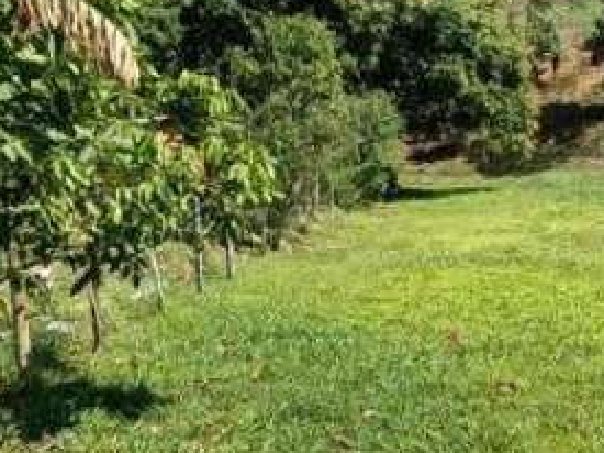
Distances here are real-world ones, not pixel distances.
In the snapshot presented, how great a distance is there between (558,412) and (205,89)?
8.44ft

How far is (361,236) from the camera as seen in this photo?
1381 cm

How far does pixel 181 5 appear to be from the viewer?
22.9m

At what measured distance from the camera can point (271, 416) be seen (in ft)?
16.2

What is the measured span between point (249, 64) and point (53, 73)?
11.3 meters

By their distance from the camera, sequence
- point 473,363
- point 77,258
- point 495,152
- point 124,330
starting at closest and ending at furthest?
point 77,258
point 473,363
point 124,330
point 495,152

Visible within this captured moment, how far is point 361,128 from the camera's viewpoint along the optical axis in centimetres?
1735

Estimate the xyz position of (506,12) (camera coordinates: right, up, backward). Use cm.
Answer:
(625, 653, -2739)

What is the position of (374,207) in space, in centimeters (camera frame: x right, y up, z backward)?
(148, 37, -1818)

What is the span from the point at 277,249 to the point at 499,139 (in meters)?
11.2

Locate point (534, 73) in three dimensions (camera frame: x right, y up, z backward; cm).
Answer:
(718, 470, -2751)

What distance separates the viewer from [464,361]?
588 cm

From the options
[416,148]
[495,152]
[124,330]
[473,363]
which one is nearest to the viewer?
[473,363]

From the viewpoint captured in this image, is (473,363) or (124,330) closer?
(473,363)

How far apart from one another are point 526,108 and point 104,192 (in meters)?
19.2

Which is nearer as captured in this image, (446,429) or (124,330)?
(446,429)

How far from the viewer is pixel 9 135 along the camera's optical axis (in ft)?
12.3

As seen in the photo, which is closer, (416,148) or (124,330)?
(124,330)

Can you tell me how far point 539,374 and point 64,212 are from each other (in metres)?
2.98

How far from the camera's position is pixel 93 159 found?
13.6 feet

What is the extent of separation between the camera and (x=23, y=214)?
4.26 metres

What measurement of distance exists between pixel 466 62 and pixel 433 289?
14.0 m

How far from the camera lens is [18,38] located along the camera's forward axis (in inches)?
157
